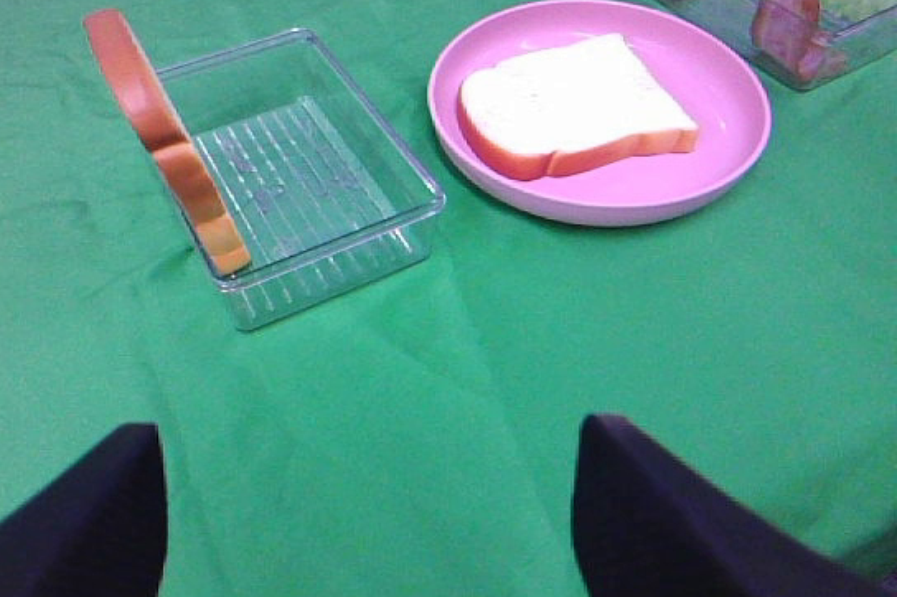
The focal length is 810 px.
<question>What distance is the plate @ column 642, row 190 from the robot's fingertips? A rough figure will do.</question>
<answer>42 centimetres.</answer>
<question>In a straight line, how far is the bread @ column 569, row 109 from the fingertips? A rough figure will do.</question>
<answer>44 centimetres.</answer>
